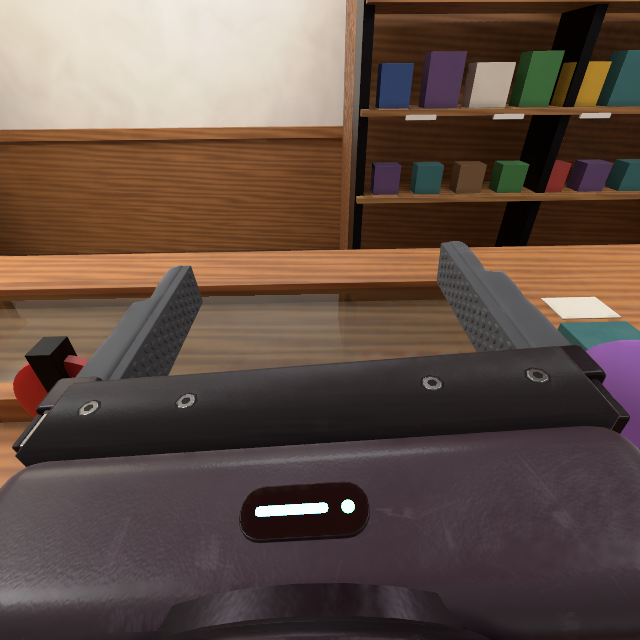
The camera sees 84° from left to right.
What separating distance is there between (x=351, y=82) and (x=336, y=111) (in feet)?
2.428

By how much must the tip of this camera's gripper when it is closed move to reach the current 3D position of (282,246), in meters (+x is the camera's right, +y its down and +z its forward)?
(-0.404, -0.773, 3.664)

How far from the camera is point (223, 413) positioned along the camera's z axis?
0.070 metres

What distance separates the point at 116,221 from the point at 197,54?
174.0 centimetres

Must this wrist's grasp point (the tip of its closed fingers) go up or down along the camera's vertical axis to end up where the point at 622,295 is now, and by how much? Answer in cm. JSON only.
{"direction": "up", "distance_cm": 5.9}

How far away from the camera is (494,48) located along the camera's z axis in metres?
2.284

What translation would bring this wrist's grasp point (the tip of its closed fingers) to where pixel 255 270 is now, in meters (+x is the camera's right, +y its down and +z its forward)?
(-0.242, -0.166, 1.176)

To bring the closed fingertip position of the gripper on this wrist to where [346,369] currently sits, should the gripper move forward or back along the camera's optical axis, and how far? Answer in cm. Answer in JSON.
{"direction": "back", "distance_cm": 8.6}

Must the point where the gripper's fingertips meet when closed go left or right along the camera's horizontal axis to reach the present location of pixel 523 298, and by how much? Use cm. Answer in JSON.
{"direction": "right", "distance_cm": 6.7}

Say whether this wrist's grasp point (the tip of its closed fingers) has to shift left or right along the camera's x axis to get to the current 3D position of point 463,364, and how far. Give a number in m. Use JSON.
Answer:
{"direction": "right", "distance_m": 0.032}

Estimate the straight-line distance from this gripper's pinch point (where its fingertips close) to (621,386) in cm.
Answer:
17.8

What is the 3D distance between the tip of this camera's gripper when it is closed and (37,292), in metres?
1.277

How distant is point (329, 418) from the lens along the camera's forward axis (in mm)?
66

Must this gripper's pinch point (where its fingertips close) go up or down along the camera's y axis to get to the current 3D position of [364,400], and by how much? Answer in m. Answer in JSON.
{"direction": "down", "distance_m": 0.037}

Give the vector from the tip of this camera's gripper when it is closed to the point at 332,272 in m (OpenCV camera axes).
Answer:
(0.048, -0.156, 1.158)

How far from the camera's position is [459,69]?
200.7 cm

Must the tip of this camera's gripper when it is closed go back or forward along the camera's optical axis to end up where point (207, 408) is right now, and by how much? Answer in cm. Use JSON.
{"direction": "back", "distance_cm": 9.1}

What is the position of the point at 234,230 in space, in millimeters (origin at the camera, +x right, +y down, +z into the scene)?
(-896, -938, 3710)

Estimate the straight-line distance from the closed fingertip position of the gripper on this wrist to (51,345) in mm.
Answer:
590

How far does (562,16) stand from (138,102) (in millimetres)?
3198
